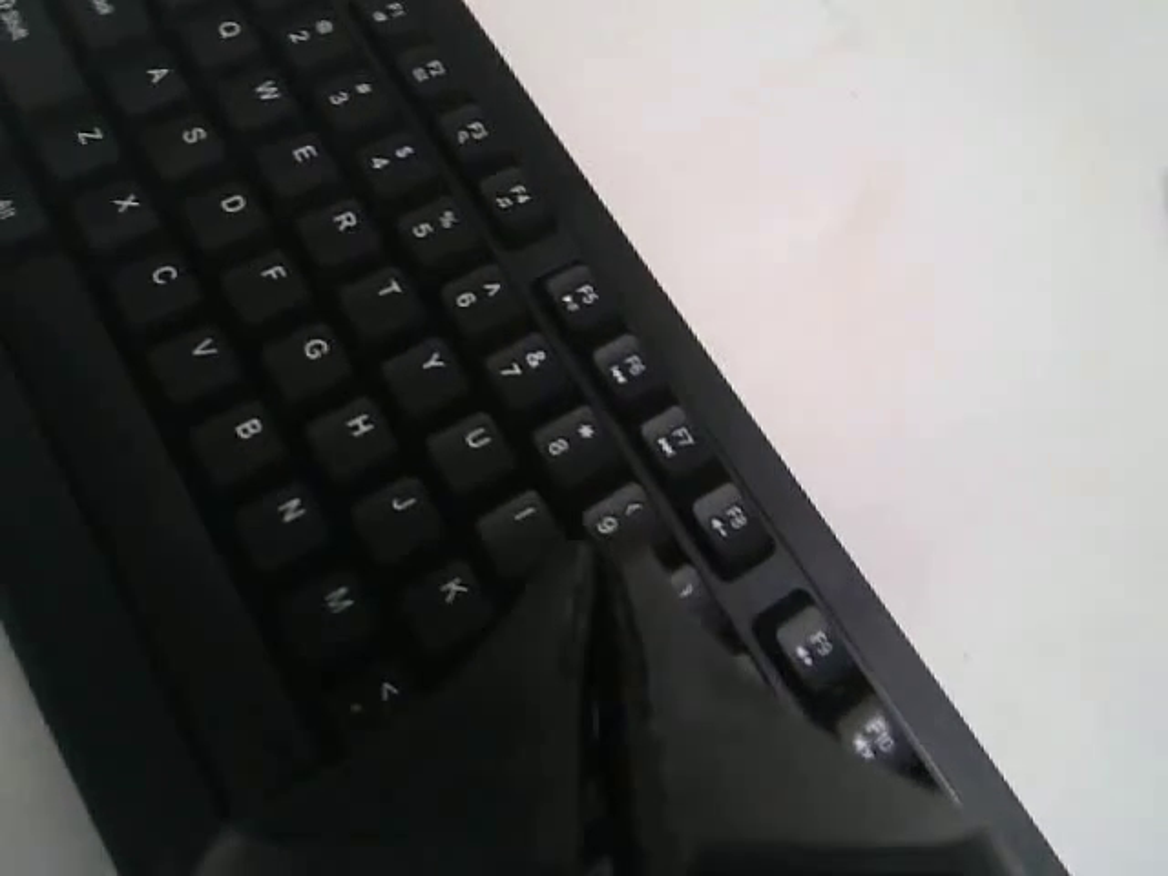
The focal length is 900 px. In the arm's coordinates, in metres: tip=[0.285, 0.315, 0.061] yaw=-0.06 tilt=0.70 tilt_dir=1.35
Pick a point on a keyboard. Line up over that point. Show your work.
Keyboard: at (342, 351)
Spot straight below the gripper: (545, 671)
Error right in the picture: about -0.044 m
Error up in the picture: about 0.062 m
Picture right, in the arm's axes = (cos(yaw), sin(yaw)) = (cos(-0.06), sin(-0.06)) = (0.998, -0.060)
Picture up, in the arm's axes = (-sin(yaw), cos(yaw)) = (0.060, 0.998)
Move = error right * picture right + error up * picture up = -0.044 * (0.998, -0.060) + 0.062 * (0.060, 0.998) = (-0.040, 0.065) m
New position = tip + move = (0.285, 0.315) + (-0.040, 0.065) = (0.245, 0.380) m
Length of the move = sqrt((-0.040)^2 + 0.065^2) = 0.076 m
Already lined up (within 0.02 m)? 0.076 >= 0.02, so no
